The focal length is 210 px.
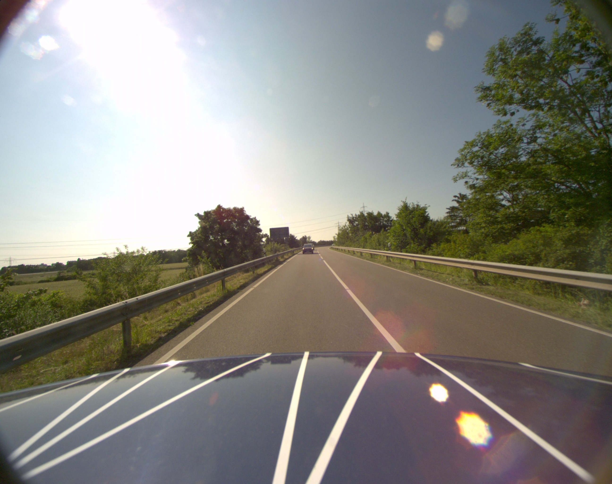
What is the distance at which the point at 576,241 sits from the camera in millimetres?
6795

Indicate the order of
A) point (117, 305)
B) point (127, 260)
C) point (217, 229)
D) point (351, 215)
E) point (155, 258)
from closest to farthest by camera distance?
point (117, 305) → point (127, 260) → point (155, 258) → point (217, 229) → point (351, 215)

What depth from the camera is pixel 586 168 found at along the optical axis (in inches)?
275

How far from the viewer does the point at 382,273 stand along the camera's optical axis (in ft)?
36.0

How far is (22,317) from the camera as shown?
5.90 m

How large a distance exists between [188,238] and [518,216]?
29.8 meters

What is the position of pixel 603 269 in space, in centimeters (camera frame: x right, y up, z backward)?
(850, -72, -616)

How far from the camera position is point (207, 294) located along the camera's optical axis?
29.6 ft

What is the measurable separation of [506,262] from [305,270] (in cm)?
914

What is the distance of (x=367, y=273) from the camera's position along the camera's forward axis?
1106 centimetres

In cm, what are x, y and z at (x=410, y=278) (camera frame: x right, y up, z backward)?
(457, -149, -951)

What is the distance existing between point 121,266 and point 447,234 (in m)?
19.9

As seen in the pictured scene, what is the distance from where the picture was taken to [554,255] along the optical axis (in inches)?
271

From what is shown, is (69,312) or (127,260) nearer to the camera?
(69,312)

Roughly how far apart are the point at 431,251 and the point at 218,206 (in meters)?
17.8

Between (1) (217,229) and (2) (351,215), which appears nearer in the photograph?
(1) (217,229)

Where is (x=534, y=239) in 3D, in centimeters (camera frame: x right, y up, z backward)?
(799, 16, -756)

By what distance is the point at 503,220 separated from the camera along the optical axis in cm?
1929

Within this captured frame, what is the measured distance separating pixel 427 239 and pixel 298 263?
394 inches

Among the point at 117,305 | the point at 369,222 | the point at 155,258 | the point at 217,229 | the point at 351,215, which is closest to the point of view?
the point at 117,305

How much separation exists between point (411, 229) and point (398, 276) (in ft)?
27.7

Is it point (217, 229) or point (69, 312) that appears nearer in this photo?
point (69, 312)

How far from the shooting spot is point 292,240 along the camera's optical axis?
238 ft
